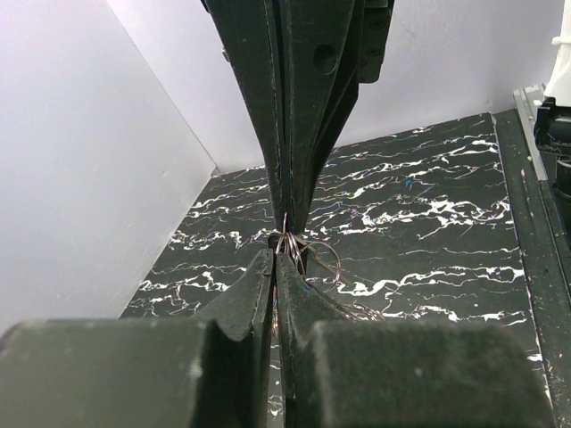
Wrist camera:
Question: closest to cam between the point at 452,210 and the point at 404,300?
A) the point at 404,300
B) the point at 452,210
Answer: A

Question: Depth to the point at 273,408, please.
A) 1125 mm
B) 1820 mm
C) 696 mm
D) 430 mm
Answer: D

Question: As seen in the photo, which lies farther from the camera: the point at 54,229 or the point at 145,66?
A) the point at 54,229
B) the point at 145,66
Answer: B

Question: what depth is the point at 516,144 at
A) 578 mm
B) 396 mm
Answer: A

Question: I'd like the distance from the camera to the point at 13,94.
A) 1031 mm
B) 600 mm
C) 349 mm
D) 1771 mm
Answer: B

